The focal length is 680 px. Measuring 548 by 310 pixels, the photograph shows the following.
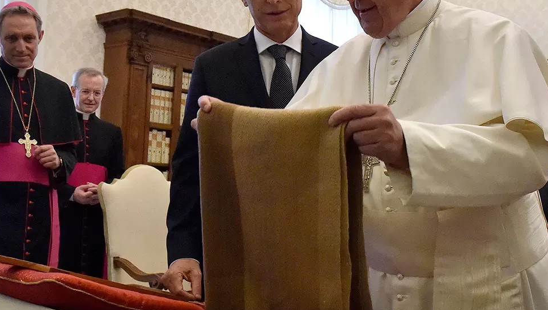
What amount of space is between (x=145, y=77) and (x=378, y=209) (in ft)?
21.1

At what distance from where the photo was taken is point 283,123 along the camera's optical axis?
1.15 metres

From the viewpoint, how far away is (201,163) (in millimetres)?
1224

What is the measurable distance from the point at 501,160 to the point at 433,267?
31 cm

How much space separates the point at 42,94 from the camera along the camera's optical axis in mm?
3512

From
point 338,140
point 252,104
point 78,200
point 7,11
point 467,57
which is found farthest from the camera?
point 78,200

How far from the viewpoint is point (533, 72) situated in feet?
4.78

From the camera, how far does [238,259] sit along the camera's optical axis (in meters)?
1.22

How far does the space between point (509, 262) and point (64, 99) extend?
277 centimetres

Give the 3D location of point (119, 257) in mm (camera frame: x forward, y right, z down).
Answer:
(3693, -836, 554)

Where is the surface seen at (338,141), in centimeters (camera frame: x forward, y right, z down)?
(110, 10, -2)

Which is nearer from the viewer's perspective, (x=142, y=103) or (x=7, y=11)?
(x=7, y=11)

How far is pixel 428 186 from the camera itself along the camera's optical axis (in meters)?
1.22

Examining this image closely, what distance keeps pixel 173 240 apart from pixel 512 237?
87 cm

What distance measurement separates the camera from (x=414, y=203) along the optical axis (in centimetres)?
125

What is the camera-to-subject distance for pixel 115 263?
3.66m

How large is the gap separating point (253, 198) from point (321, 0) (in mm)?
10182

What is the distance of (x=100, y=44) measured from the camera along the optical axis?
7.72m

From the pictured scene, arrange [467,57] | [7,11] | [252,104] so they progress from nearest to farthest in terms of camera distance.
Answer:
[467,57] → [252,104] → [7,11]

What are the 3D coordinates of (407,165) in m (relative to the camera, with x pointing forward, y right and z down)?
(1.24, 0.24, 0.02)

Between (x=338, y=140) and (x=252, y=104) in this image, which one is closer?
(x=338, y=140)

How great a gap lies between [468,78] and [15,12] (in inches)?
101

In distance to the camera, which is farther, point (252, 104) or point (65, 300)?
point (252, 104)
